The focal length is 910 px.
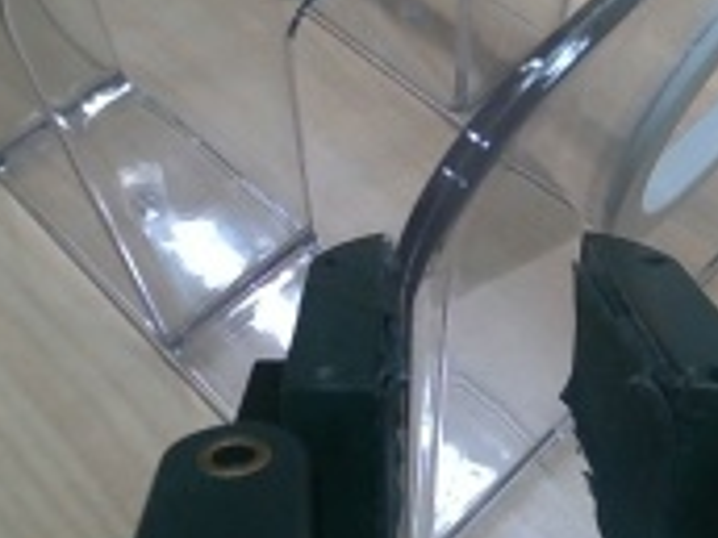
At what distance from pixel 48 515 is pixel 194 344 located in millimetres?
50

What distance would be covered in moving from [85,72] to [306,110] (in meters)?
0.068

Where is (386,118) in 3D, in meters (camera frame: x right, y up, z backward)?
(0.008, 0.042, -0.255)

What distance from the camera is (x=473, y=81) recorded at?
0.853ft

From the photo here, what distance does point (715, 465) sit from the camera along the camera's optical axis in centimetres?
7.4

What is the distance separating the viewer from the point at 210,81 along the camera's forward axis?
0.266 meters

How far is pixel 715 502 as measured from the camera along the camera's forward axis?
0.075 meters

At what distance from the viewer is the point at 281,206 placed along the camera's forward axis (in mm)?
242

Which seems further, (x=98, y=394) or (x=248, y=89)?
(x=248, y=89)

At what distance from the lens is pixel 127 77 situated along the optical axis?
268 mm

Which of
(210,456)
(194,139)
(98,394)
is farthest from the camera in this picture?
(194,139)

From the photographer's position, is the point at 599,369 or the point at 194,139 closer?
the point at 599,369

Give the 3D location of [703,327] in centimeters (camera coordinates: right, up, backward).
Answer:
(3.2, -0.5, -8.2)

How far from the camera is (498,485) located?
0.656 feet

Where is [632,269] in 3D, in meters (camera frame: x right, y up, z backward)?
(0.029, 0.000, -0.095)

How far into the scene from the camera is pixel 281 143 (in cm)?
25.3

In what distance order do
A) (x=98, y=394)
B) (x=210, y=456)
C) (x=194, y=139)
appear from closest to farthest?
(x=210, y=456) → (x=98, y=394) → (x=194, y=139)

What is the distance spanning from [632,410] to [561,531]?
4.79 inches

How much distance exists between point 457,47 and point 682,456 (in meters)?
0.210

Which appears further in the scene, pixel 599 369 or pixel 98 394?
pixel 98 394

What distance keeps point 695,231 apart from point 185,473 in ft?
0.607

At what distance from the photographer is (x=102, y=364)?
0.728 feet

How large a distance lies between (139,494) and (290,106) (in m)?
0.114
